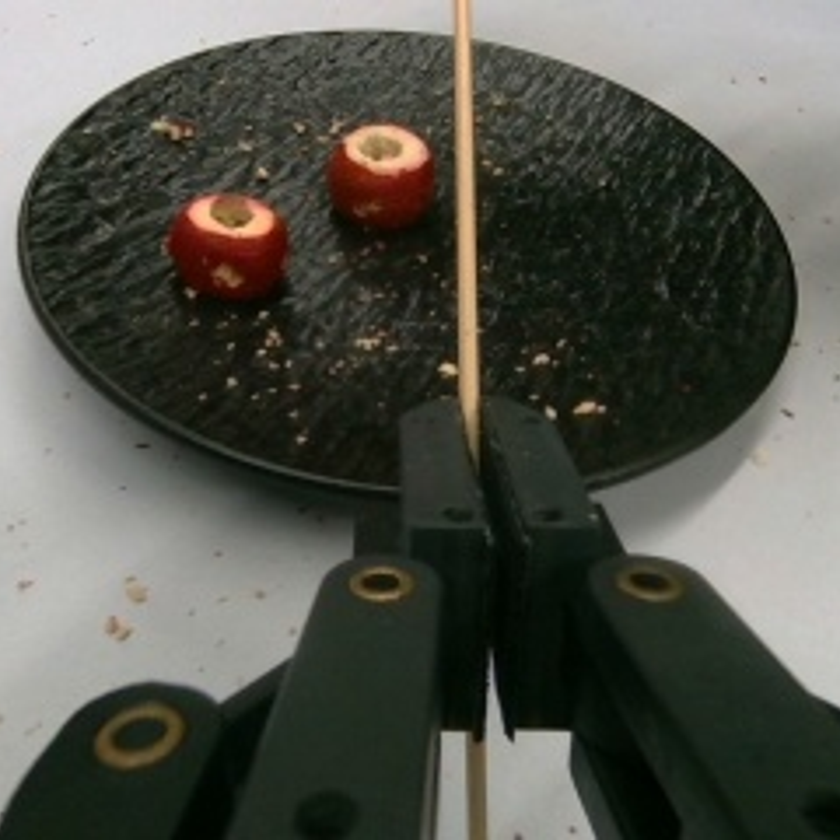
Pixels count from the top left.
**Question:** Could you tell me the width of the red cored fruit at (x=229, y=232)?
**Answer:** 2.9 centimetres

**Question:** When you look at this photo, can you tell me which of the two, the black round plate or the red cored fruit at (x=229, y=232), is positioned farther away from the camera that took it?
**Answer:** The black round plate

